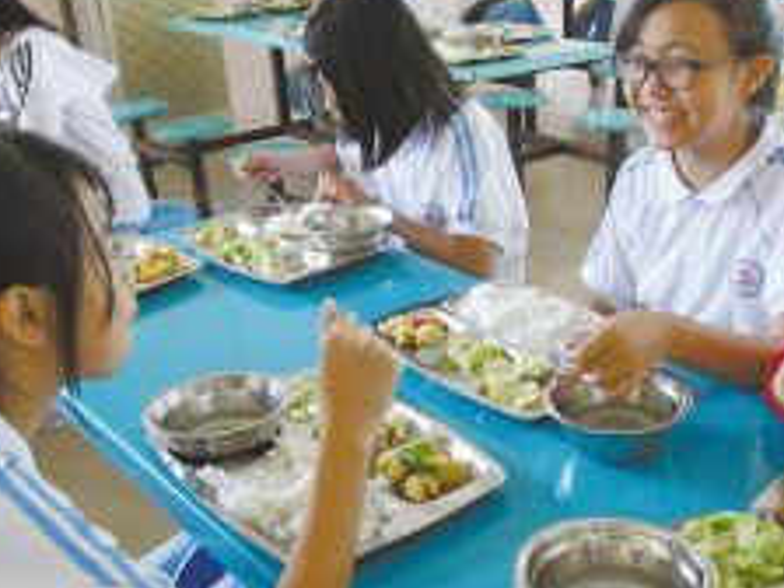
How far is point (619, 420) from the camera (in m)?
1.433
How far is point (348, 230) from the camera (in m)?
2.195
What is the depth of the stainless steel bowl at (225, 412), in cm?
151.8
